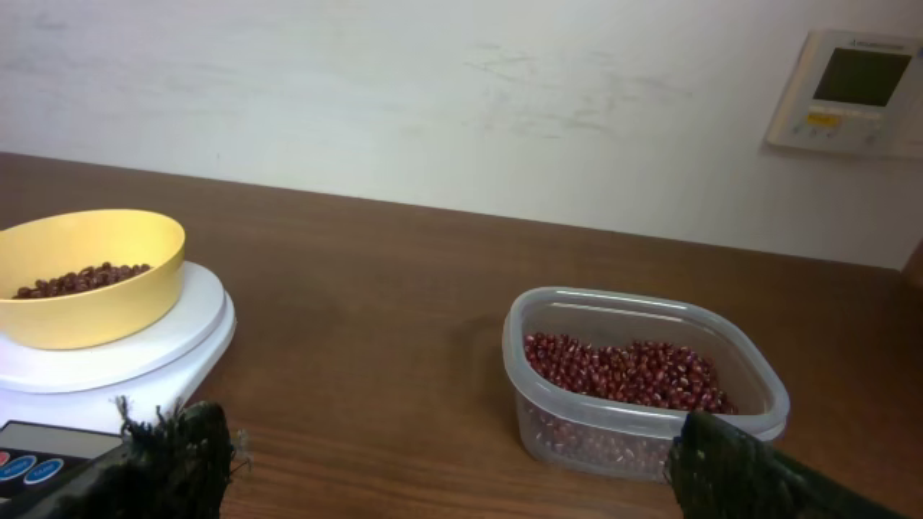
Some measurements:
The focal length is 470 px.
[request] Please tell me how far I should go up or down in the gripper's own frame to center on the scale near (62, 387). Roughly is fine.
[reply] 0.11 metres down
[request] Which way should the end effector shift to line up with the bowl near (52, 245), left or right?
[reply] left
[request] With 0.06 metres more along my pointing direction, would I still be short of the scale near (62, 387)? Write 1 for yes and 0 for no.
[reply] 1
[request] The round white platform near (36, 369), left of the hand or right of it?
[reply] left
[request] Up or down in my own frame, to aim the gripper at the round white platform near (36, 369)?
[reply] down
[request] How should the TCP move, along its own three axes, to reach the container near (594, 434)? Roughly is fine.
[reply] 0.08 metres right, 0.13 metres down, 0.12 metres forward
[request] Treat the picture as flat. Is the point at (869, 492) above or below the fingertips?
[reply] below
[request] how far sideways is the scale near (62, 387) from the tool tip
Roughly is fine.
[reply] 0.23 metres left
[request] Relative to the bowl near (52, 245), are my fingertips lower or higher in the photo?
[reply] lower
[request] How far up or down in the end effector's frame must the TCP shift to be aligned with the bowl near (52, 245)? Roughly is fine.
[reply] 0.06 metres down
